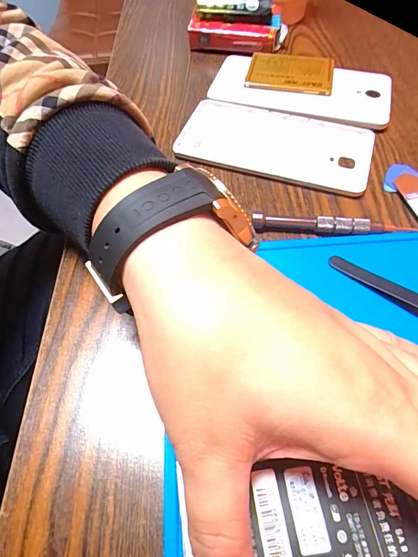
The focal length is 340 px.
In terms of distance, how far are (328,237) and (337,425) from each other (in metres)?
0.139

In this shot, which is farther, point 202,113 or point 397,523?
point 202,113

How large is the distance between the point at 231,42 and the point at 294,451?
0.367 m

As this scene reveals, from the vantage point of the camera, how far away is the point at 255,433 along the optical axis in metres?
0.116

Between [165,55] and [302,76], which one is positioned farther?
[165,55]

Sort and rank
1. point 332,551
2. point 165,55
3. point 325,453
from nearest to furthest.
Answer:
point 325,453, point 332,551, point 165,55

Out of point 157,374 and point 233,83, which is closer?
point 157,374

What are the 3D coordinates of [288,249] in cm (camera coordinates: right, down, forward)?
(5.0, -1.8, 21.7)

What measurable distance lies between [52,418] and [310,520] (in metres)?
0.126

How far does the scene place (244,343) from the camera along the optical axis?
0.365ft

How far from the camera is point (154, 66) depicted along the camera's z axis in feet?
1.081

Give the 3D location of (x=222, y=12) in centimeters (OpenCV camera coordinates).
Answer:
(1.3, -26.2, 33.8)

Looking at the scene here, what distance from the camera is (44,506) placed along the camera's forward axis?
15.0 centimetres

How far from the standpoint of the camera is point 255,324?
113 mm

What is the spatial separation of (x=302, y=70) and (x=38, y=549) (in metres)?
0.366

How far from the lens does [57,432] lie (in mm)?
166

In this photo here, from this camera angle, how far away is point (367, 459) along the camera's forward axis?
107mm

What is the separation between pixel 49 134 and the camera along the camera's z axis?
170mm

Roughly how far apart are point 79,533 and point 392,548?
128 millimetres

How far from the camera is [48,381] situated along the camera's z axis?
178 mm

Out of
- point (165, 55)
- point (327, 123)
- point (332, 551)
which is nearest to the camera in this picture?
point (332, 551)

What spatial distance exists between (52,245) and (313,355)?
325 millimetres

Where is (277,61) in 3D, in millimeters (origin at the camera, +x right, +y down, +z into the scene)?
(62, -197, 311)
